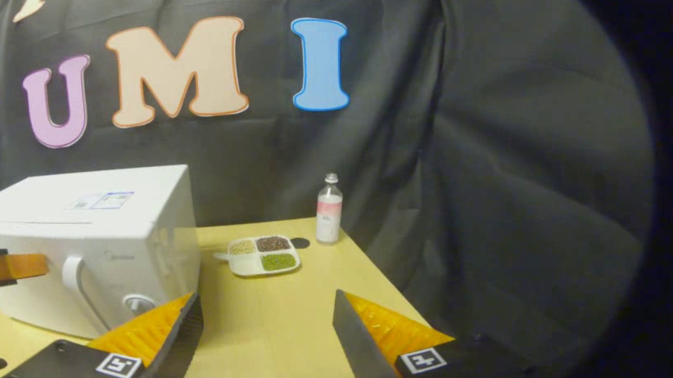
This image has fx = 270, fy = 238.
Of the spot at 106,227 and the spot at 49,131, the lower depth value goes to the spot at 106,227.
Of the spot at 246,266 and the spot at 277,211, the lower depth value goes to the spot at 246,266.
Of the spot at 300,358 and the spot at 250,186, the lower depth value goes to the spot at 300,358.
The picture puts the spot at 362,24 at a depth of 24.4 in.
